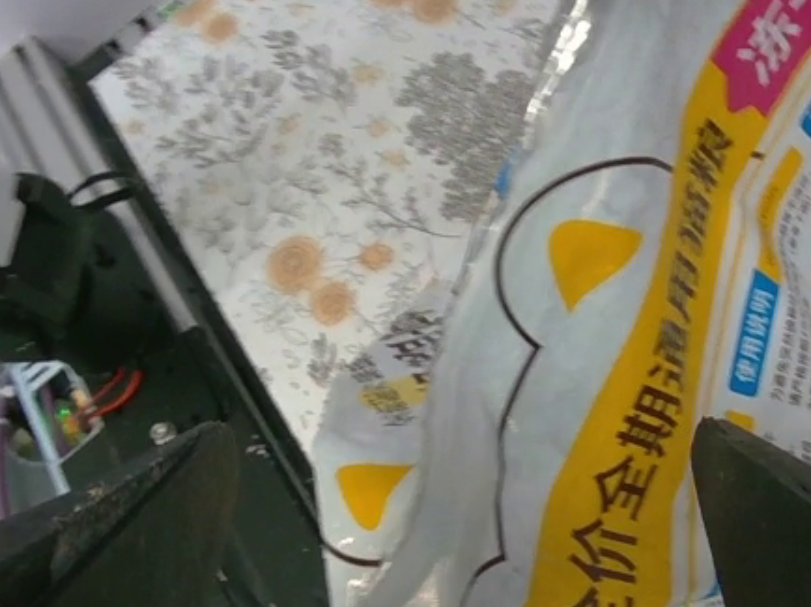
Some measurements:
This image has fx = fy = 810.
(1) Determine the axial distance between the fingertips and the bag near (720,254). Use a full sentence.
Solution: Depth-wise, along the approach, the bag near (720,254) lies in front of the fingers by 6.9 cm.
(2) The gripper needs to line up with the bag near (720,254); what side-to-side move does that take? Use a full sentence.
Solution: For the fingers to line up with the bag near (720,254), the hand should shift 6.6 cm to the right.
